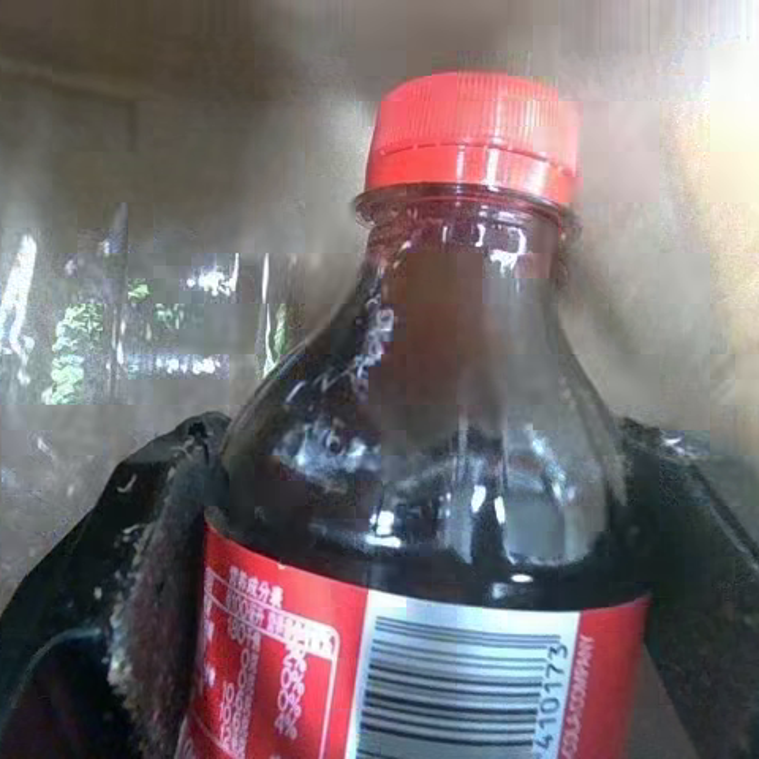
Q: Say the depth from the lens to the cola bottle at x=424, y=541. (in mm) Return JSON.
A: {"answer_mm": 61}
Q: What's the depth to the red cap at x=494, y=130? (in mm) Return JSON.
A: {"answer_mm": 73}
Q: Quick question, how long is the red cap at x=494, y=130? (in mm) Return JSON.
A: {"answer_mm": 26}
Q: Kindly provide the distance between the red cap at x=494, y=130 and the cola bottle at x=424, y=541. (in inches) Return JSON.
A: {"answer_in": 1.9}
